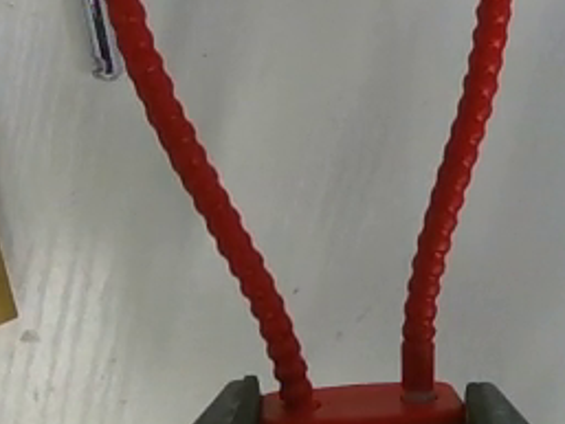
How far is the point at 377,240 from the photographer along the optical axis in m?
0.24

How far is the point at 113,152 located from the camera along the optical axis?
21.0cm

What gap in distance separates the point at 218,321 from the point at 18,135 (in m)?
0.07

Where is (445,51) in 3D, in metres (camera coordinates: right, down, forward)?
(0.045, -0.044, 0.237)

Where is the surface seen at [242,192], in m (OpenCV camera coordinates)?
(-0.010, -0.005, 0.225)

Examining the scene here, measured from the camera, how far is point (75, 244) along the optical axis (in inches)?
8.35

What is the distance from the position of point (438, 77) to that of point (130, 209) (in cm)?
9.1

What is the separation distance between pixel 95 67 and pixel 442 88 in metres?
0.09

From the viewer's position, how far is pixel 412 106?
237 millimetres

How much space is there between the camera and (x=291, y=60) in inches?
8.71

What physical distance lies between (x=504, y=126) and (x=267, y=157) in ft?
0.24

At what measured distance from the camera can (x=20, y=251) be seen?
8.19 inches

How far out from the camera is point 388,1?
0.23 metres

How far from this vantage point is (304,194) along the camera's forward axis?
23.2 centimetres

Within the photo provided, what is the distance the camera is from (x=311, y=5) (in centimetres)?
21.9

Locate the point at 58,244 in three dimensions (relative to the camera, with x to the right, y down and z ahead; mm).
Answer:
(-53, 8, 211)

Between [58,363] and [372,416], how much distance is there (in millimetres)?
113
